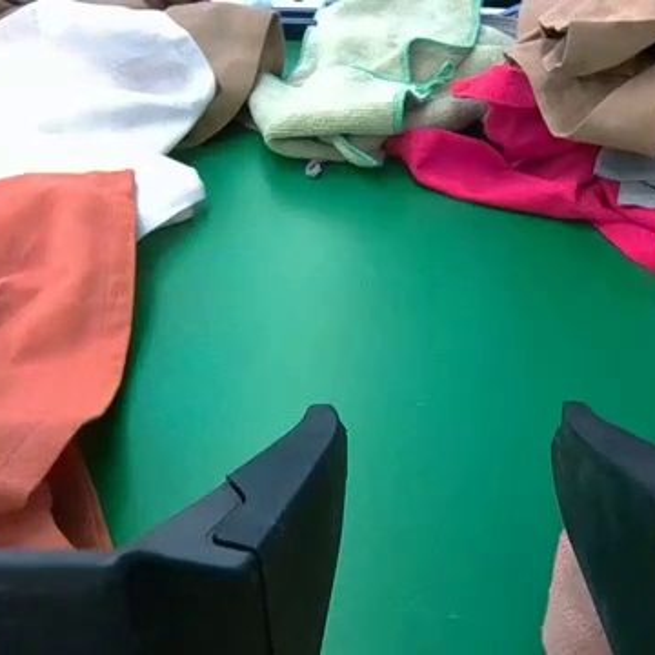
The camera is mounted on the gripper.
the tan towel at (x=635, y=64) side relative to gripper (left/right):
right
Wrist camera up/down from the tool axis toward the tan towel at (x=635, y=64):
up
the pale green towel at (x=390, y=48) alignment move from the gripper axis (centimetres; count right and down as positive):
[-1.4, -11.0]
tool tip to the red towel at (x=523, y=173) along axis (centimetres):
30.2
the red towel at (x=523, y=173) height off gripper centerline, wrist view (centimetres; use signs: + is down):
-2.3
